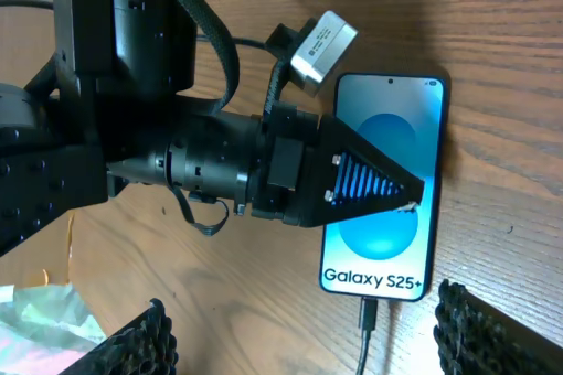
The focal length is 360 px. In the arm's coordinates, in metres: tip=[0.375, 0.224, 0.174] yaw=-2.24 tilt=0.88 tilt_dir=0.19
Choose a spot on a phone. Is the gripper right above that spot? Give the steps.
Phone: at (392, 106)
Spot straight below the gripper: (486, 274)
Gap right in the picture ≈ -0.047 m
Gap up in the picture ≈ 0.114 m
Picture right, in the arm's axes = (cos(yaw), sin(yaw)) = (cos(-2.24), sin(-2.24)) = (-0.620, -0.784)
Picture up, in the arm's axes = (-sin(yaw), cos(yaw)) = (0.784, -0.620)
Move = gap right × picture right + gap up × picture up = -0.047 × (-0.620, -0.784) + 0.114 × (0.784, -0.620) = (0.119, -0.034) m
Goal = tip + move = (0.375, 0.224) + (0.119, -0.034) = (0.494, 0.190) m
Length of the move = √(0.119² + (-0.034)²) = 0.124 m
Lined up (within 0.02 m)? 0.124 ≥ 0.02, so no
